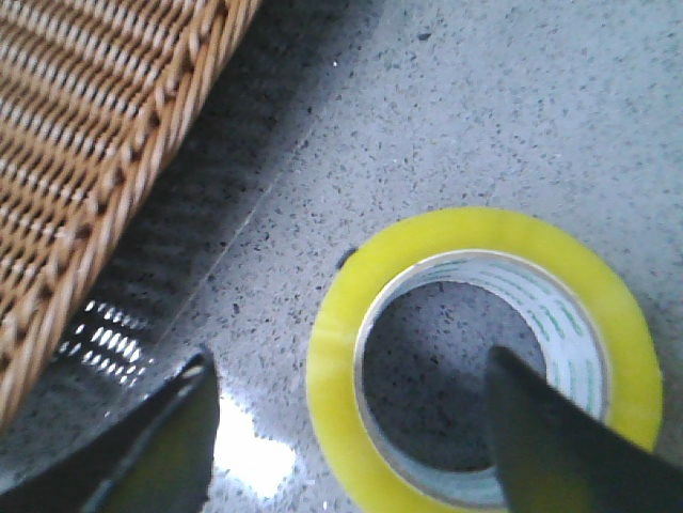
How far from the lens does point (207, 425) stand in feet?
0.340

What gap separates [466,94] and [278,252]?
115 mm

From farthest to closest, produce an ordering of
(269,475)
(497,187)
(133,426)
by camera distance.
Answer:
1. (497,187)
2. (269,475)
3. (133,426)

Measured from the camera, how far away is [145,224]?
0.238 metres

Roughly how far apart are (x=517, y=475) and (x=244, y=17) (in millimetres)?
171

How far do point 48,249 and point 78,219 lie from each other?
66 mm

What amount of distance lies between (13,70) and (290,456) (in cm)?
21.4

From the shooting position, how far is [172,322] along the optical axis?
229mm

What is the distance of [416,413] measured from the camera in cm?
21.8

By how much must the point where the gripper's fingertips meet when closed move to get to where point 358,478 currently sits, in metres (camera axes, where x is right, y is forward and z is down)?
(0.003, 0.043, 0.039)

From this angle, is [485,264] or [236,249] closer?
[485,264]

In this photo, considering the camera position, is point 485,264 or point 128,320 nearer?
point 485,264

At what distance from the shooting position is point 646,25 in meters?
0.250

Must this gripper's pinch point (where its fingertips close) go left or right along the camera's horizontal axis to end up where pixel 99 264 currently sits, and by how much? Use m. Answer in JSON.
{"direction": "left", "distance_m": 0.081}

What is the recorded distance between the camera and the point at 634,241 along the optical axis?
0.229m

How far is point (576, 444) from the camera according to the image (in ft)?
0.251

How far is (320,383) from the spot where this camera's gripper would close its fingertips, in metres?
0.055

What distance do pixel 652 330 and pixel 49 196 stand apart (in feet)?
0.864

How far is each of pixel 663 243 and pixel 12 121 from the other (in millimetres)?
293

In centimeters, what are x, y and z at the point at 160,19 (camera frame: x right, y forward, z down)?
(-8.5, 24.3, -10.4)

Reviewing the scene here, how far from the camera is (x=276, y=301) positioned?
0.229 metres

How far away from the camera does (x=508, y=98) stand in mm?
245

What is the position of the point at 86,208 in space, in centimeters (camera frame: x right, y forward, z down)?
(-8.4, 17.1, -1.2)

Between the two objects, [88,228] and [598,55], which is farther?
[598,55]

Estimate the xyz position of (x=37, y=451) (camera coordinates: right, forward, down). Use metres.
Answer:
(-0.130, 0.222, 0.087)

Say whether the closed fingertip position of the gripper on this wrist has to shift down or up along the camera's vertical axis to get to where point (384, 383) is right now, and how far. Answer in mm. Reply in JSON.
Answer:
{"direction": "down", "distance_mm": 26}

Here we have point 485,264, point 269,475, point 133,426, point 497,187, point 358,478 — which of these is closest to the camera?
point 133,426
